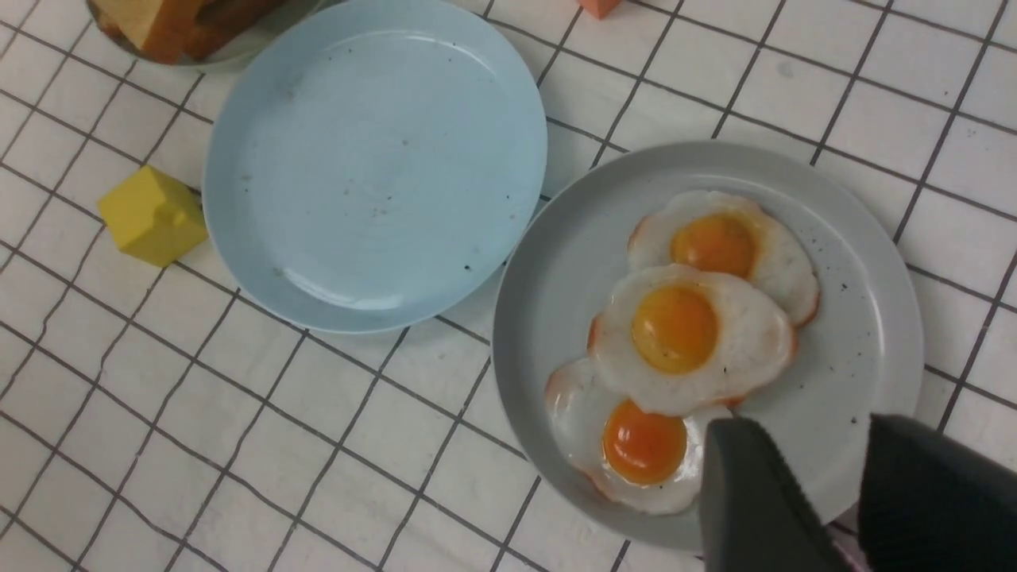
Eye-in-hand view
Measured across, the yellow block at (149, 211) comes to 2 inches.
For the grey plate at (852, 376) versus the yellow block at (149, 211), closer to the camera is the grey plate.
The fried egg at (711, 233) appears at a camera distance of 13 inches.
